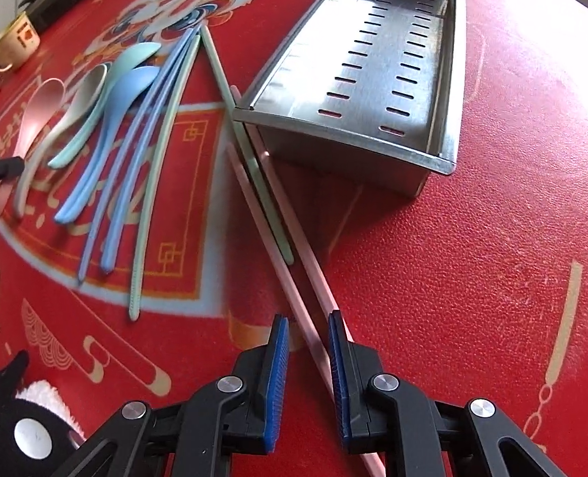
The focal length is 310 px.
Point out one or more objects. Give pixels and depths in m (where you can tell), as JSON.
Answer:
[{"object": "slotted steel tray", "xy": [443, 84]}, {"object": "pink chopstick", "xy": [319, 283], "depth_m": 0.137}]

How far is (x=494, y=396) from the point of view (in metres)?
0.110

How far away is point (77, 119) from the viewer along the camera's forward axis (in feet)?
0.655

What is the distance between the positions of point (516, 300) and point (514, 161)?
83 mm

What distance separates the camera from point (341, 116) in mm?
169

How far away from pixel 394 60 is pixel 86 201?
22.9cm

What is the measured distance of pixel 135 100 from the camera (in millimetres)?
201

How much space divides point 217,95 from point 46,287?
0.583 feet

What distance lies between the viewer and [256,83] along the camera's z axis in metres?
0.134

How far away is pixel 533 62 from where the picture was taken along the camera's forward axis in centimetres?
17.4

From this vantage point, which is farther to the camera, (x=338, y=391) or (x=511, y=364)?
(x=511, y=364)

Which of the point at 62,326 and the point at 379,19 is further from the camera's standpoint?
the point at 379,19

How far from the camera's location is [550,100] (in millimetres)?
159

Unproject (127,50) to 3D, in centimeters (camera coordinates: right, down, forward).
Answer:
(-14.8, -16.8, 21.0)

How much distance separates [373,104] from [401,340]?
13.3cm

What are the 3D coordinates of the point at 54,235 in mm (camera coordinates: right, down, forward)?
(-173, -4, 175)

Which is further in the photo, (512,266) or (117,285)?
(117,285)

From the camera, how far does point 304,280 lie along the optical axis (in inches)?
5.58
